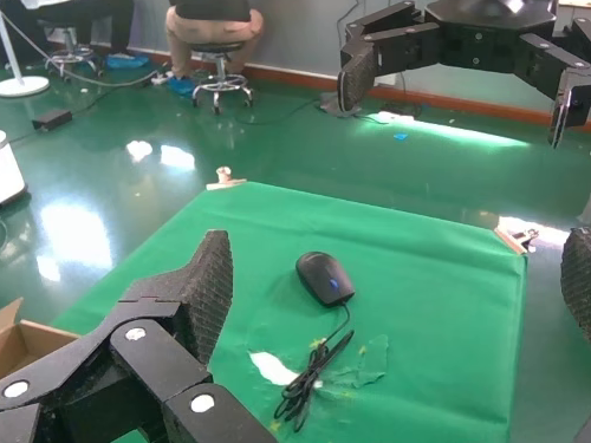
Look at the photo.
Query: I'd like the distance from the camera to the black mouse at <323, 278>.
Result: 0.735 m
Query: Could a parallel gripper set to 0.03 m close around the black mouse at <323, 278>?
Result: no
